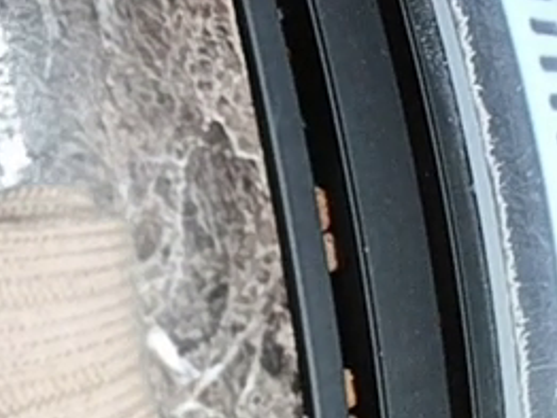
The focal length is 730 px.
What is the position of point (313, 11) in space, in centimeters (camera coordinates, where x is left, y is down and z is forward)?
(-0.8, -4.0, 14.8)

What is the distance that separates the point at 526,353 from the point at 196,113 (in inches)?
3.93

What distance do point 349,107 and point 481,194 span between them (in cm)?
4.3

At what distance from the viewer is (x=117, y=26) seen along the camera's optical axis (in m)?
0.119

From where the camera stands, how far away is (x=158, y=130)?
120 mm

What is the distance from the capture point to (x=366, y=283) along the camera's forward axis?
0.475 ft

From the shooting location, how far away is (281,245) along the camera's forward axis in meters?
0.133

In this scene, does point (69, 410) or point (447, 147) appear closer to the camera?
point (69, 410)

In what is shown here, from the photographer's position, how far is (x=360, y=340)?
145mm

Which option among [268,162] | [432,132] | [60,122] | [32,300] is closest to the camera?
[32,300]

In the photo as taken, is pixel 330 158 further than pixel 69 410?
Yes

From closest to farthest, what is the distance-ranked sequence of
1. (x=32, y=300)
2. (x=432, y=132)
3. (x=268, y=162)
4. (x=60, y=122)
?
(x=32, y=300), (x=60, y=122), (x=268, y=162), (x=432, y=132)

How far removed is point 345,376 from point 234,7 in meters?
0.075

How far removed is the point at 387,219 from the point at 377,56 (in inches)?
1.40

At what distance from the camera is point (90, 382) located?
79mm

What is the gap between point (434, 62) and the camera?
0.168 meters

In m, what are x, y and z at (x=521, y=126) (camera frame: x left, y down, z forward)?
(-0.063, -0.021, 0.181)

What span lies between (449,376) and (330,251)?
4.2cm

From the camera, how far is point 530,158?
18.1cm

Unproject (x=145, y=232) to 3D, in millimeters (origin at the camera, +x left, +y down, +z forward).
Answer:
(21, 4, 116)

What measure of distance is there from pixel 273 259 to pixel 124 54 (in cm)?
4.5

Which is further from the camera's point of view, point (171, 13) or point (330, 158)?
point (330, 158)

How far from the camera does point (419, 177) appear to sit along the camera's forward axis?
161 mm
